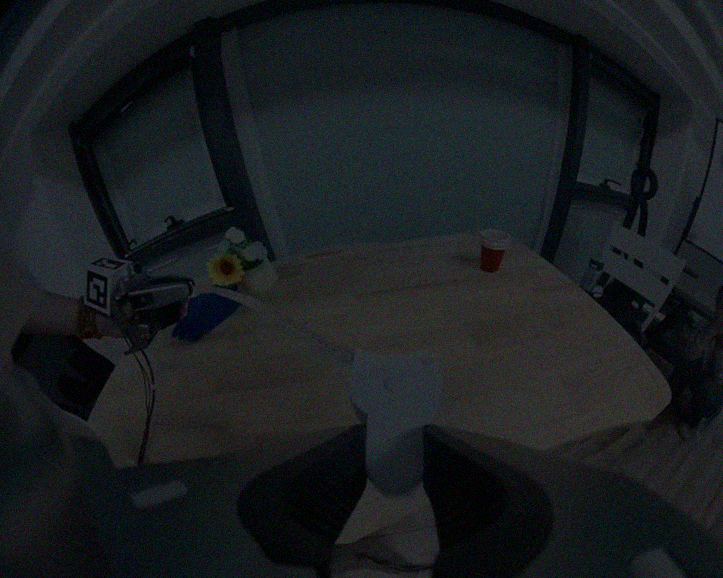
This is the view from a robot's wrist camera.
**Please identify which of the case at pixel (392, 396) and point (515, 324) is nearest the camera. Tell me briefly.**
Closer: the case at pixel (392, 396)

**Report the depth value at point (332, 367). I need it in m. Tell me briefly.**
About 0.355 m from the camera.

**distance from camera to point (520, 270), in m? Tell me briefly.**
Around 0.505 m.

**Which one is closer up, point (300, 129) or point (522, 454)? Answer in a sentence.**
Pretty sure it's point (522, 454).

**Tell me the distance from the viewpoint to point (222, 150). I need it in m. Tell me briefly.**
0.770 m, roughly.

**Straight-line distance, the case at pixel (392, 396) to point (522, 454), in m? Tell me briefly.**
Just about 0.072 m.

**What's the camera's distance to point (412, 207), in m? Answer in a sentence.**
It's roughly 1.056 m from the lens.

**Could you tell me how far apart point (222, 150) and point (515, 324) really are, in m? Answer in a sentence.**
They're about 1.170 m apart.

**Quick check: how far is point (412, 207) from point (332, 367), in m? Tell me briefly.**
About 0.941 m.

